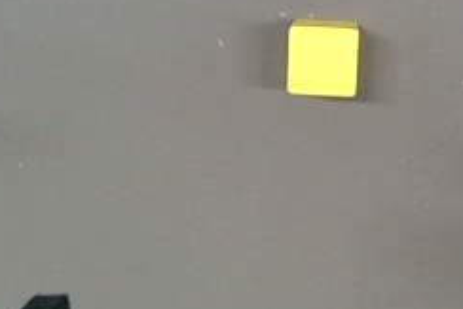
the block width, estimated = 4.9 centimetres
